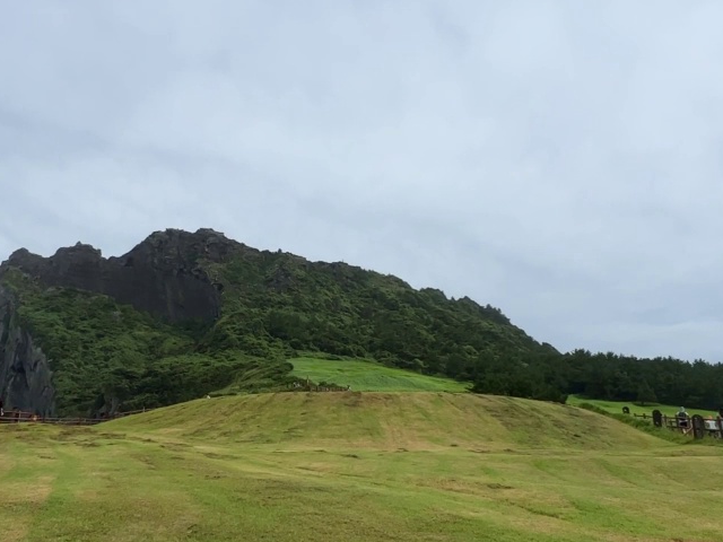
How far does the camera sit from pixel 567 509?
14014 mm

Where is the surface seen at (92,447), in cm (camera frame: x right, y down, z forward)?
(-895, 590, 2333)

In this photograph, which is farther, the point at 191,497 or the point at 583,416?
the point at 583,416

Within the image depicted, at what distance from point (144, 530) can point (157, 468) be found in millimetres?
6796

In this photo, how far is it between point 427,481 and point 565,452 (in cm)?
1223

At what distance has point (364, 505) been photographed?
12825 mm

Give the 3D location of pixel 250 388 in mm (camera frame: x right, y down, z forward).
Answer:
(-12060, 12739, 77305)

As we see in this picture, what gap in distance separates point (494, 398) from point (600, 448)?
13551 millimetres

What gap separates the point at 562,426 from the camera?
4230 cm

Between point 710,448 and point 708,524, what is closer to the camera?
point 708,524

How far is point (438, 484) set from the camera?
54.8 feet

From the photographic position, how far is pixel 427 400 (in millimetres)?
47495

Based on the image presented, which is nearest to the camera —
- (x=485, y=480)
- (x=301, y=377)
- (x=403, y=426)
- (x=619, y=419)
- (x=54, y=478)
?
(x=54, y=478)

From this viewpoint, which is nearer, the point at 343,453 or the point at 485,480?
the point at 485,480

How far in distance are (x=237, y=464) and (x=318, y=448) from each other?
32.1 ft

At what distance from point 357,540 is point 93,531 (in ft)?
12.9

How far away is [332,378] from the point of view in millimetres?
77263

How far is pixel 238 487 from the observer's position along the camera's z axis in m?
14.2

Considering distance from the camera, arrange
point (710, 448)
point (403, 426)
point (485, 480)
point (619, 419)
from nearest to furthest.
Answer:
point (485, 480) → point (710, 448) → point (403, 426) → point (619, 419)

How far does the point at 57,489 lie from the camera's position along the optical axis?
13.6 meters

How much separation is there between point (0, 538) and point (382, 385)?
63.0 m

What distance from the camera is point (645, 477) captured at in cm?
2041

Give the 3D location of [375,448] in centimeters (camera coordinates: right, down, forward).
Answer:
(47, 717, 2948)
